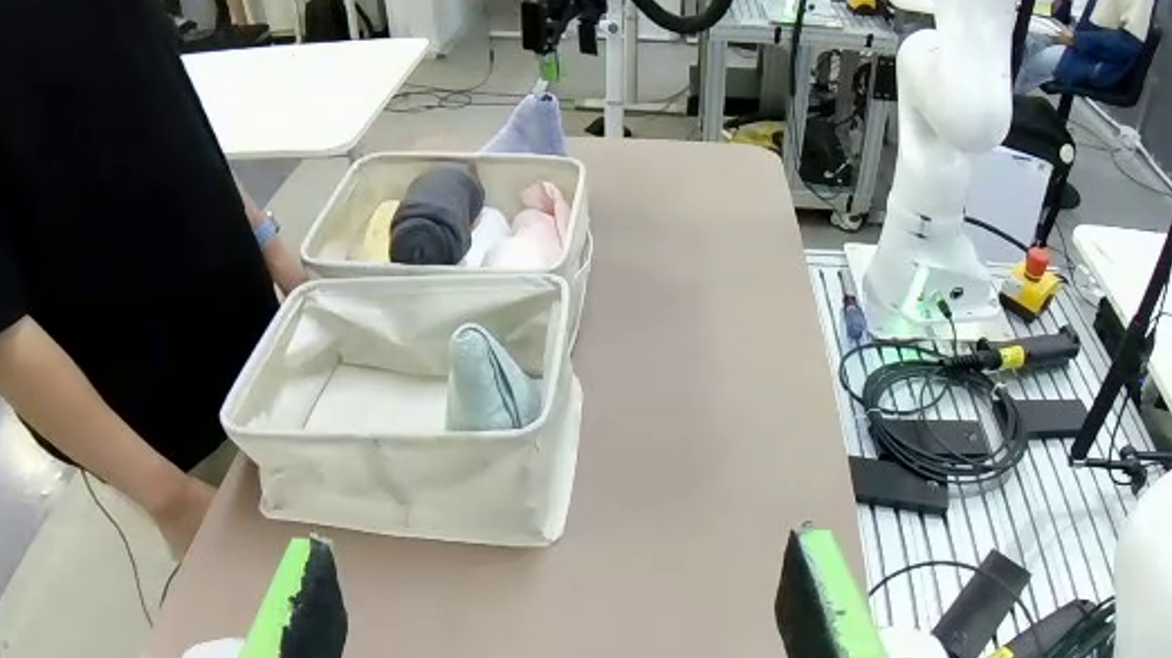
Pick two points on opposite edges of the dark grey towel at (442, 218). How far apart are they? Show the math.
Physical size: about 8.2 cm
Opposite edges: (399, 205), (472, 228)
Apparent size = sqrt((472 - 399)^2 + (228 - 205)^2) = 77 px
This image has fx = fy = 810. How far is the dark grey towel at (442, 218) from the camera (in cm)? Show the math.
Depth = focal length * physical size / apparent size = 810 * 8.2 / 77 = 86.3 cm
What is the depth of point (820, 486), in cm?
71.8
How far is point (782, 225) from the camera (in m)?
1.061
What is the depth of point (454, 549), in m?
0.681
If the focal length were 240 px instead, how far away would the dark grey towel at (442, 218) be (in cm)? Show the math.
Depth = focal length * physical size / apparent size = 240 * 8.2 / 77 = 25.6 cm
